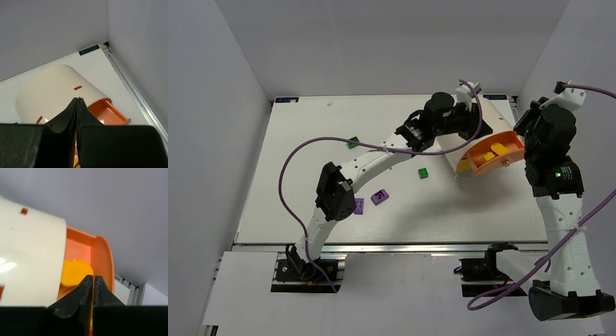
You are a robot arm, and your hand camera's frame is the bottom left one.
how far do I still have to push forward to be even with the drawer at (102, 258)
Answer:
Around 9.8 cm
